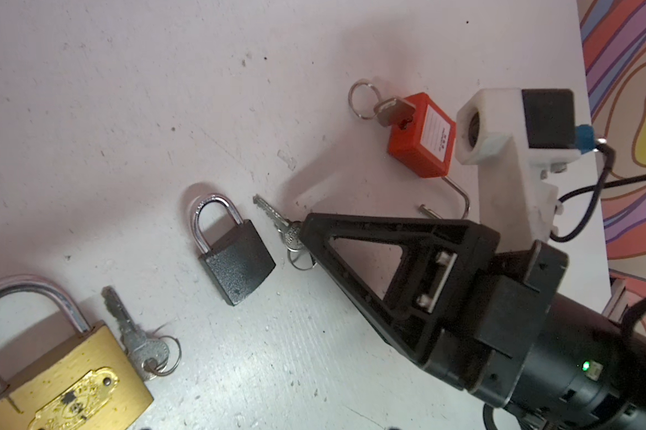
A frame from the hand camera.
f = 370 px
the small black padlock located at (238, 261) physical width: 32 mm
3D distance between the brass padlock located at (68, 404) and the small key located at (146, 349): 37 mm
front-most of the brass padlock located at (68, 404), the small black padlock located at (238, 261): the brass padlock
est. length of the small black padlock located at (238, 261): 50 mm
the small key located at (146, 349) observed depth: 169 mm
